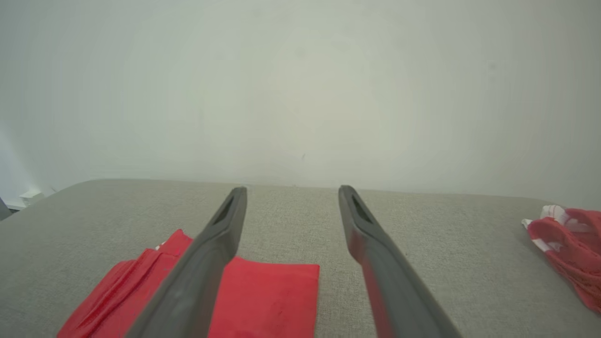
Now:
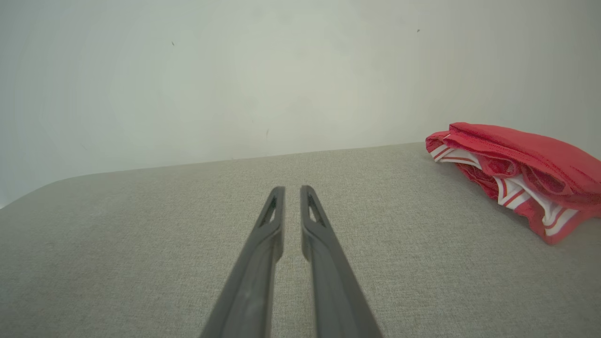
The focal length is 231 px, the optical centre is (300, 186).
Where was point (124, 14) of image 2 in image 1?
[174, 23]
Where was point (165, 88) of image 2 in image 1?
[206, 101]
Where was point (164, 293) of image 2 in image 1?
out of view
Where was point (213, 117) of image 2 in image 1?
[251, 135]
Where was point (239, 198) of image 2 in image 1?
[272, 252]
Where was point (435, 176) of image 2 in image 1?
[513, 258]
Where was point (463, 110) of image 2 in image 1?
[532, 160]
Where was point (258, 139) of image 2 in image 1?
[294, 163]
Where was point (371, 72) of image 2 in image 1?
[431, 107]
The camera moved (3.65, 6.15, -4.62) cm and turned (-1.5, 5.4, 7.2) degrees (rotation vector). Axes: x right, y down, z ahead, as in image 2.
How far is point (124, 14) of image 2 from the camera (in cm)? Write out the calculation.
Match in image 1: (174, 23)
Lens distortion: too large to triangulate
Estimated depth ≈ 51.5 cm
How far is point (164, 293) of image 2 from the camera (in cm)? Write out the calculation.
Match in image 1: out of view, so can't triangulate
Estimated depth ≈ 21.3 cm
